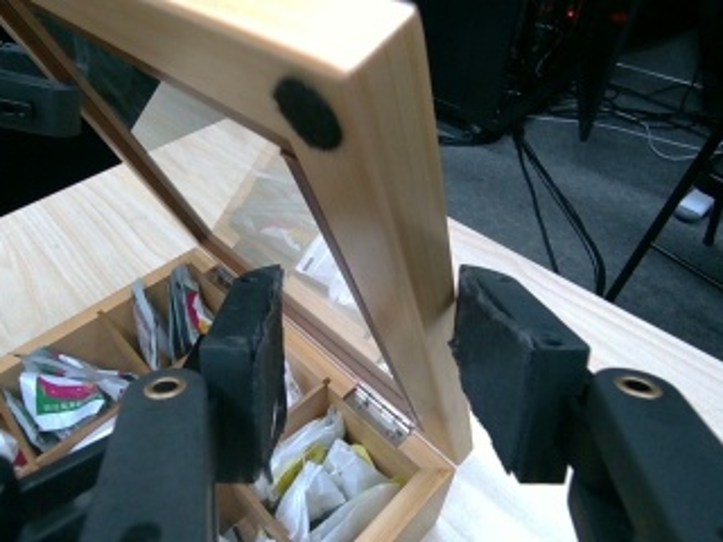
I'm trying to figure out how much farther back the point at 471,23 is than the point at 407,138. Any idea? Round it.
148 cm
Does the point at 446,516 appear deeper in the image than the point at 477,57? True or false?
False
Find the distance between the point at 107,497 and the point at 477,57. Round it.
175 cm
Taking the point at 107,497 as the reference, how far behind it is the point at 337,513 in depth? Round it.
19 cm
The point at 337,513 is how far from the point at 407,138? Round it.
22 cm
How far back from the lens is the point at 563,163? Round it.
170 cm
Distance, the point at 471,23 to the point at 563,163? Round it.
55 cm
